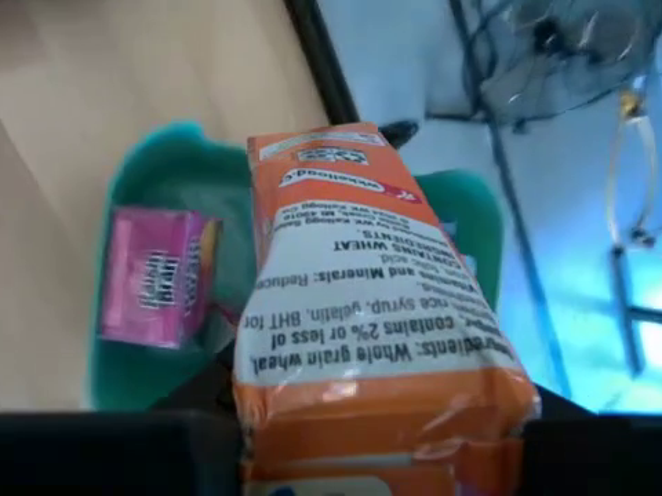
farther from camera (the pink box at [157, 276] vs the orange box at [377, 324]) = pink box
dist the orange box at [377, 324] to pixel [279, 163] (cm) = 5.8
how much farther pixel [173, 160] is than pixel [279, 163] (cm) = 22.5
